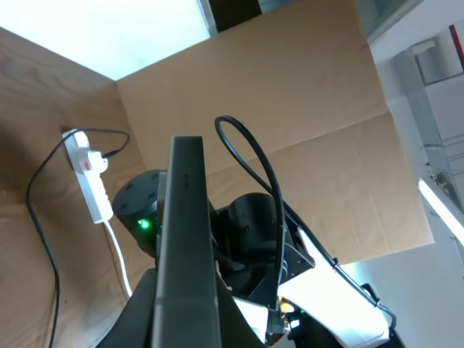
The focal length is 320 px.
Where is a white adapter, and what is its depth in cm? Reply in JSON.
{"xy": [88, 162], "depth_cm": 65.6}
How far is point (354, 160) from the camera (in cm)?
93.4
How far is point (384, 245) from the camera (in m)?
0.936
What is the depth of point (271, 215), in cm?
29.7
